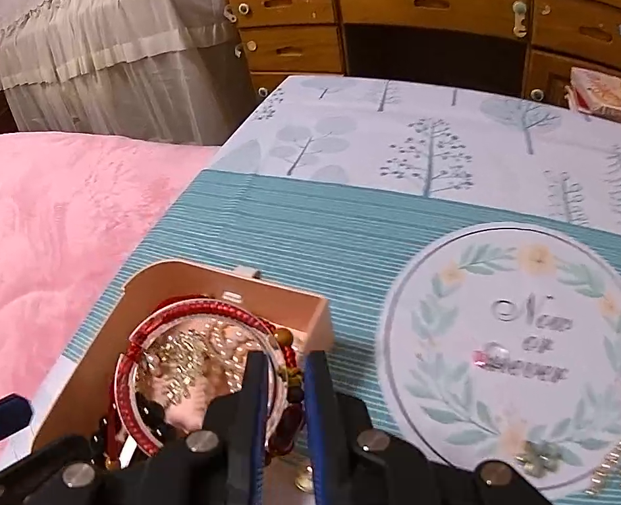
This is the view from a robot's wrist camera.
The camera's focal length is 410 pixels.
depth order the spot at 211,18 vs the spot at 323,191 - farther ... the spot at 211,18
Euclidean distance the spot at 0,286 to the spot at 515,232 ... 718 millimeters
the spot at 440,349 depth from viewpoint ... 235 millimeters
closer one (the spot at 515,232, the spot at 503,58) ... the spot at 515,232
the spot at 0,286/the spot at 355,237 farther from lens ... the spot at 0,286
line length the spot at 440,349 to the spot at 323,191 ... 173 millimeters
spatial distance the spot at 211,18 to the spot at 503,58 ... 859 millimeters
